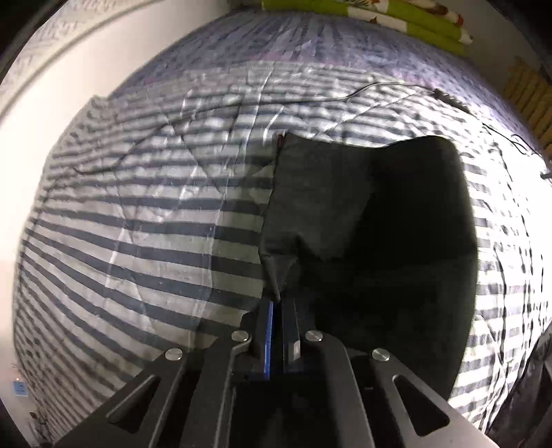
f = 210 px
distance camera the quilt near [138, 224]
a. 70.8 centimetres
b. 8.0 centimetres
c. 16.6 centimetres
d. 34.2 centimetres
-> c. 16.6 centimetres
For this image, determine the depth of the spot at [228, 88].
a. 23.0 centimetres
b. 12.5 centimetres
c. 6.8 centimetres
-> a. 23.0 centimetres
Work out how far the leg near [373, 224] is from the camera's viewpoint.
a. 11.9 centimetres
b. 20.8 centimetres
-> a. 11.9 centimetres
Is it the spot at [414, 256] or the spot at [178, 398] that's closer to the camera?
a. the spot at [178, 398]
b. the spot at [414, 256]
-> a. the spot at [178, 398]
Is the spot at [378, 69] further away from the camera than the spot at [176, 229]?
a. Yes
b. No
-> a. Yes
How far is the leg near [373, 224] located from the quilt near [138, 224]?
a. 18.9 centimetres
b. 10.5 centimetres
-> a. 18.9 centimetres
